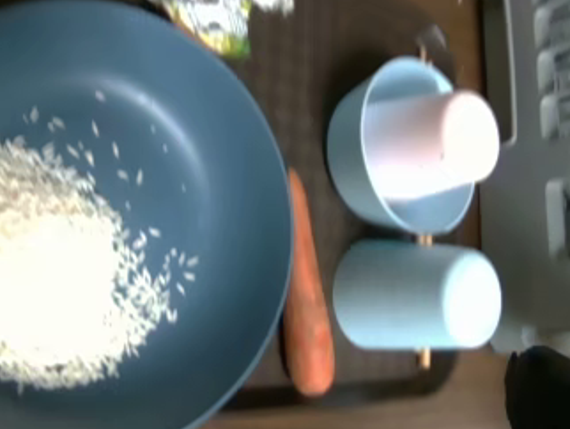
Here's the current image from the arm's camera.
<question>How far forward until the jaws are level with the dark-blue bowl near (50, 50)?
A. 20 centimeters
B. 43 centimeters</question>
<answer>A.</answer>
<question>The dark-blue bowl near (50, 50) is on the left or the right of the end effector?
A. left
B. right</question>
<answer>A.</answer>
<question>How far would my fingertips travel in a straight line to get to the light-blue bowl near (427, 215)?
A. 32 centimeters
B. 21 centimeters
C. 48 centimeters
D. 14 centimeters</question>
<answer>A.</answer>
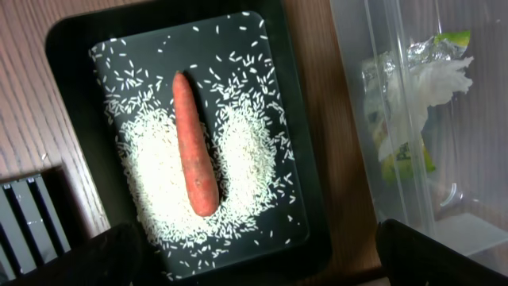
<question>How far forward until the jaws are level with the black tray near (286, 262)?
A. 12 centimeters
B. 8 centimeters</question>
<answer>A.</answer>
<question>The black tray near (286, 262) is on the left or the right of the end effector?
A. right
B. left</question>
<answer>A.</answer>
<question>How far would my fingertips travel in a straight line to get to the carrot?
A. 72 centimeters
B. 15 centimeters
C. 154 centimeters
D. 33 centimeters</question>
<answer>B.</answer>
